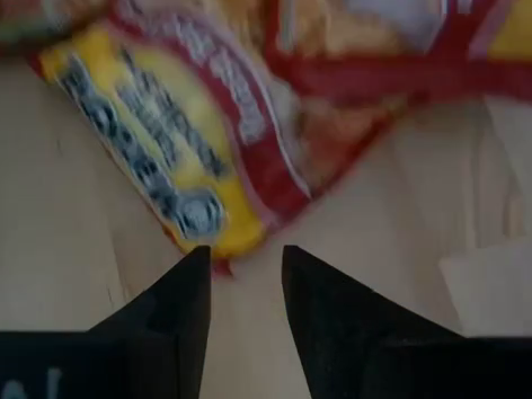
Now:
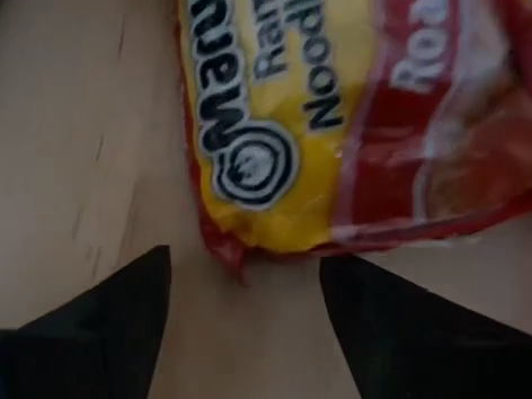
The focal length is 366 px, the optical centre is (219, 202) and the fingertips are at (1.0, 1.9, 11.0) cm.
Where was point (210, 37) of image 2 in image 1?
[130, 152]
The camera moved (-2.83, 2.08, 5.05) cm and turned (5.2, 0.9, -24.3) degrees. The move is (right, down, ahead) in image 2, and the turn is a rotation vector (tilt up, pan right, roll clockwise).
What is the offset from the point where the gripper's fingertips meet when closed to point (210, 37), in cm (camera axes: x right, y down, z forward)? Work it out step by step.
In image 1: (130, 152)
Lens distortion: small
With the camera's turn undone = (130, 152) rotated by (-5.2, -0.9, 24.3) degrees = (147, 151)
Parallax in y = 151 - 37 = 114 px
Pixels from centre = 151 - 202 = -51 px
Depth = (focal length * move down - pixels from centre * move ahead) / parallax = (366 * 2.08 - (-51) * 5.05) / 114 = (761.28 - (-257.55)) / 114 = 1018.83 / 114 = 8.9 cm
Right of the camera = (x - centre x) * depth / focal length = (210 - 219) * 8.9 / 366 = -0.2 cm
Down from the camera = (y - centre y) * depth / focal length = (37 - 202) * 8.9 / 366 = -4.0 cm
Offset = (right, down, depth) - fingertips = (-0.2, -4.0, 8.9) - (1.0, 1.9, 11.0) = (-1.2, -5.9, -2.1) cm
Between the fingers? no
